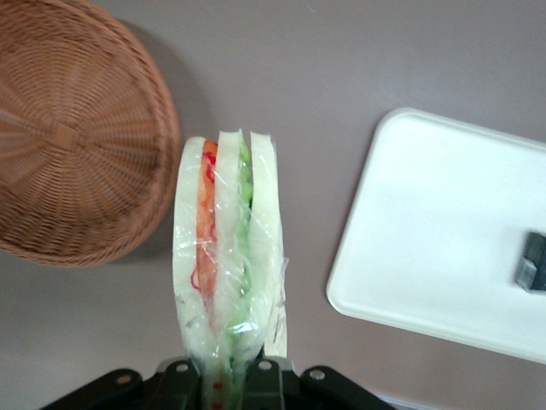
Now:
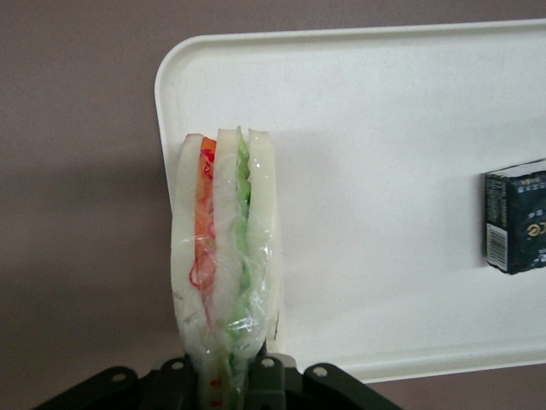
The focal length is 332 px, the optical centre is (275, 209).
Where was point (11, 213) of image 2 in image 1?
hidden
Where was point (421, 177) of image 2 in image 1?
[496, 221]
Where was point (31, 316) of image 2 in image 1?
hidden
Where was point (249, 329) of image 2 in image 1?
moved
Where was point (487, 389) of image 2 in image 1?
[485, 366]
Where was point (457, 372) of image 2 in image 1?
[472, 347]
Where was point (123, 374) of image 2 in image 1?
on the gripper
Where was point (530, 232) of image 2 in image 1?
out of view
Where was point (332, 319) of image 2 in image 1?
[412, 286]
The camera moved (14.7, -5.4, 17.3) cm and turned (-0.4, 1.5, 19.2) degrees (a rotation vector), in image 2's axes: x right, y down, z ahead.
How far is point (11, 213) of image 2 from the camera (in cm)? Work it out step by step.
Match in image 1: hidden, so can't triangulate
Depth ≈ 22.9 cm
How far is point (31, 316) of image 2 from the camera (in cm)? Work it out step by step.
Match in image 1: hidden, so can't triangulate
Depth ≈ 25.1 cm
